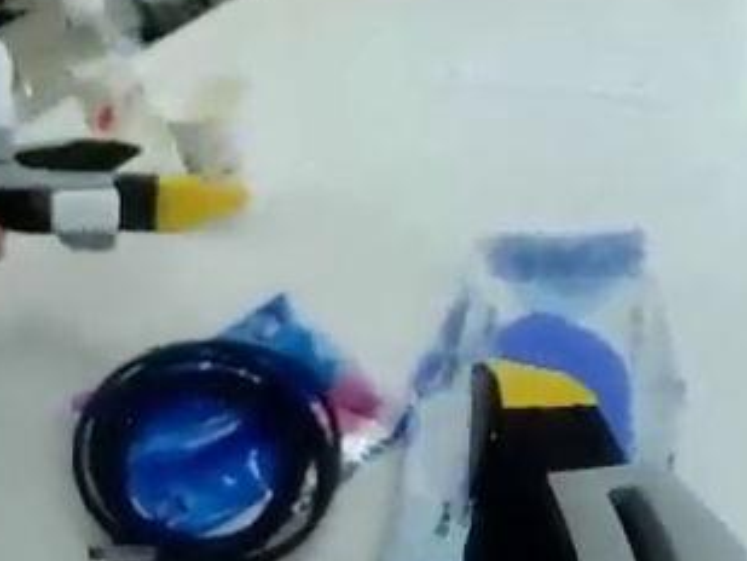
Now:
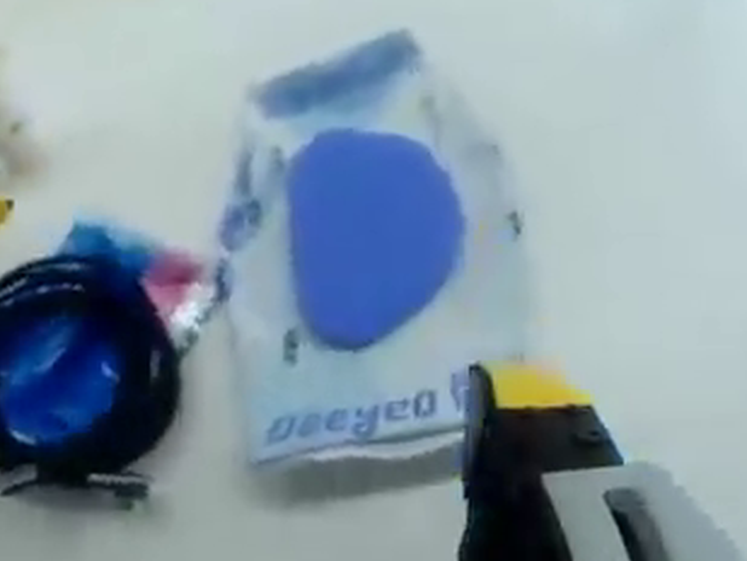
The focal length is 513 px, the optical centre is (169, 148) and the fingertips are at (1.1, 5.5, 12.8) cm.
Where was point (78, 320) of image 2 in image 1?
[243, 410]
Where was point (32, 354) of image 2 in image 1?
[183, 428]
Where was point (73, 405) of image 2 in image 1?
[206, 493]
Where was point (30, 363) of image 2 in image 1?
[178, 437]
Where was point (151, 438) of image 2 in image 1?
[275, 555]
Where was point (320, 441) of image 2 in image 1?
out of view
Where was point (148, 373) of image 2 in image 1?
[298, 489]
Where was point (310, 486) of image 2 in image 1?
out of view
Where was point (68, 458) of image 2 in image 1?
[183, 547]
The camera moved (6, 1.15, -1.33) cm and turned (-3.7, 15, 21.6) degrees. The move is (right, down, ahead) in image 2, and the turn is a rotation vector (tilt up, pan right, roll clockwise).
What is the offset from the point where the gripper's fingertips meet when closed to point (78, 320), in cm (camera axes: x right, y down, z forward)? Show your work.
Match in image 1: (243, 410)
Lens distortion: too large to triangulate
Estimated depth ~ 22.6 cm
Right of the camera ~ -4.2 cm
Down from the camera ~ 8.0 cm
Offset = (right, down, depth) - fingertips = (-4.2, 8.0, 22.6) - (1.1, 5.5, 12.8) = (-5.3, 2.5, 9.8) cm
If I closed now, would that point be between the fingertips? no
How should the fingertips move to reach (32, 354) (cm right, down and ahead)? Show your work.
Match in image 1: (183, 428)
Lens distortion: too large to triangulate
Estimated depth ~ 22.1 cm
Right of the camera ~ -6.4 cm
Down from the camera ~ 9.7 cm
Offset = (right, down, depth) - fingertips = (-6.4, 9.7, 22.1) - (1.1, 5.5, 12.8) = (-7.5, 4.2, 9.3) cm
If I closed now, would that point be between the fingertips? no
